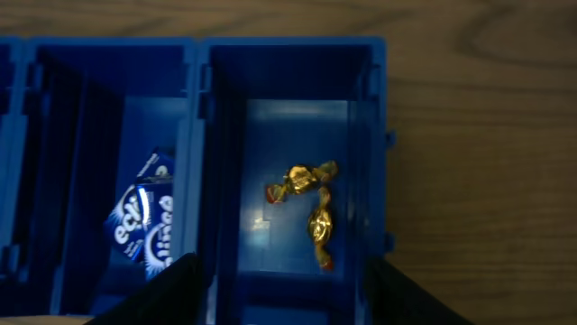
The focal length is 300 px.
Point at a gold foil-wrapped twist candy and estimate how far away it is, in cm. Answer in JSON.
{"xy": [303, 177], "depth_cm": 21.6}
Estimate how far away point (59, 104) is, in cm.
18.3
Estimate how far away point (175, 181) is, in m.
0.150
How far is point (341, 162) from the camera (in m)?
0.225
